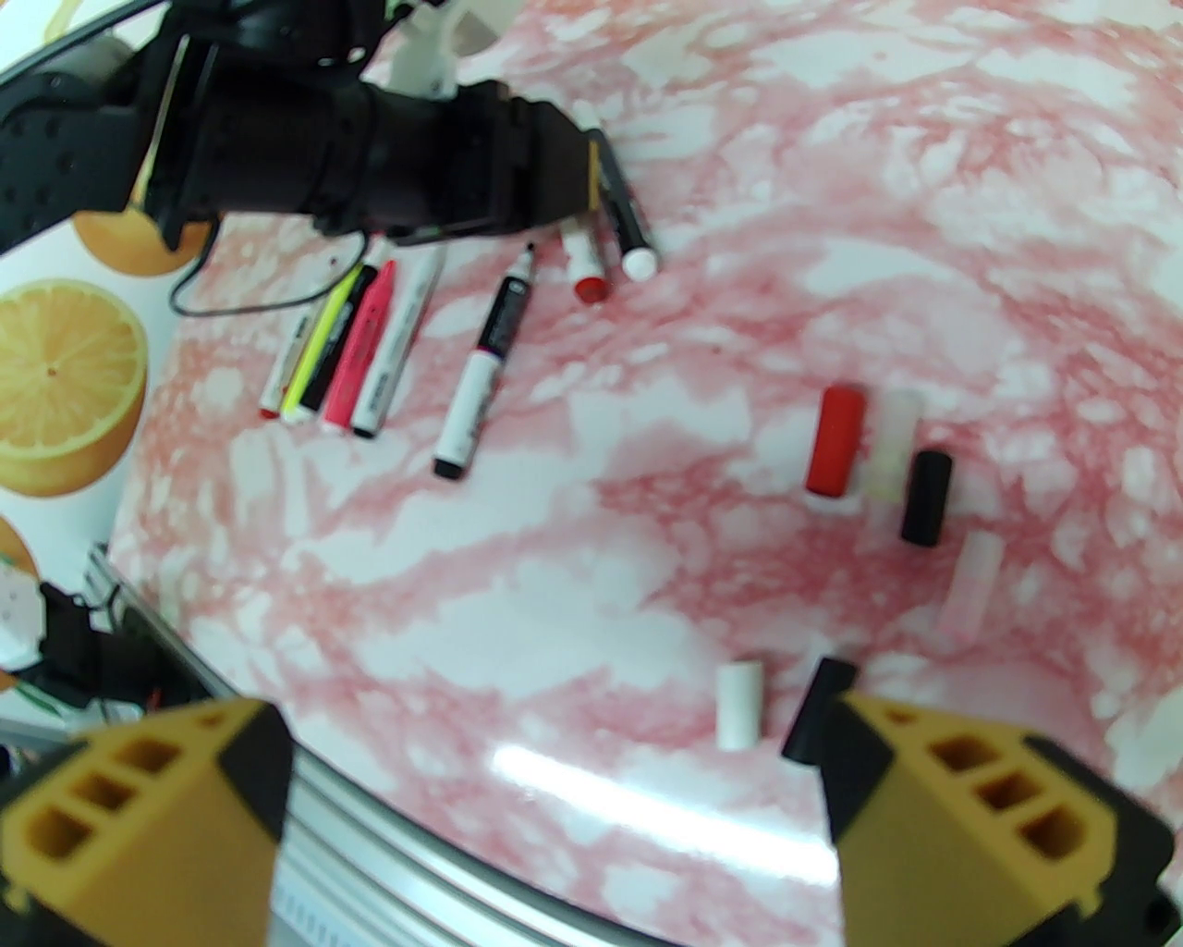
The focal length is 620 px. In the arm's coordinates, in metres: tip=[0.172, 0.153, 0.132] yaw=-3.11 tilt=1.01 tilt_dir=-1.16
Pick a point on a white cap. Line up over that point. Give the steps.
White cap: pixel (737, 682)
Going straight down, the gripper lands at: (747, 718)
Offset right in the image: about -0.003 m
Offset up in the image: about 0.013 m
Image right, in the arm's axes = (cos(yaw), sin(yaw)) = (cos(-3.11), sin(-3.11)) = (-1.000, -0.032)
Image up, in the arm's axes = (-sin(yaw), cos(yaw)) = (0.032, -1.000)
Move = offset right * image right + offset up * image up = -0.003 * (-1.000, -0.032) + 0.013 * (0.032, -1.000) = (0.003, -0.013) m
New position = tip + move = (0.172, 0.153) + (0.003, -0.013) = (0.175, 0.140) m
Length of the move = sqrt(0.003^2 + (-0.013)^2) = 0.013 m
Lined up before moving (within 0.02 m)? 0.013 < 0.02, so yes
